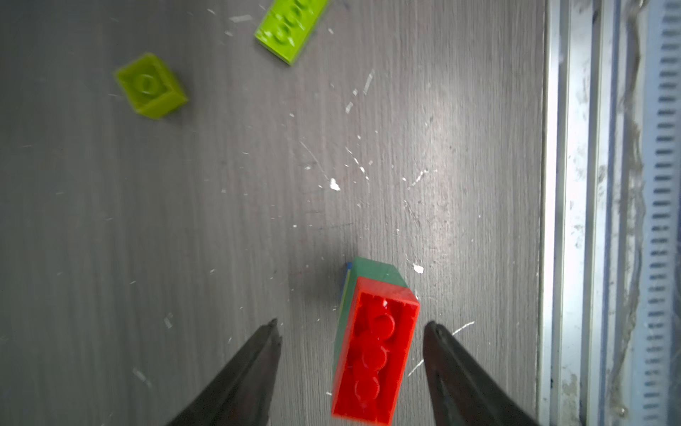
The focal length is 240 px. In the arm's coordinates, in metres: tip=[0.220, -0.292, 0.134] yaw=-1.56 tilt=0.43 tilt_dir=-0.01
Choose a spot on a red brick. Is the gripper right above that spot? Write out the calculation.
Red brick: at (376, 354)
Spot straight below the gripper: (346, 308)
Error right in the picture ≈ 0.014 m
Error up in the picture ≈ -0.018 m
Picture right, in the arm's axes = (cos(yaw), sin(yaw)) = (cos(-1.56), sin(-1.56)) = (0.011, -1.000)
Picture up, in the arm's axes = (-sin(yaw), cos(yaw)) = (1.000, 0.011)
Move = error right * picture right + error up * picture up = 0.014 * (0.011, -1.000) + (-0.018) * (1.000, 0.011) = (-0.018, -0.014) m
New position = tip + move = (0.220, -0.292) + (-0.018, -0.014) = (0.202, -0.306) m
Distance to move = sqrt((-0.018)^2 + (-0.014)^2) = 0.023 m
Lined up (within 0.02 m)? 0.023 >= 0.02, so no
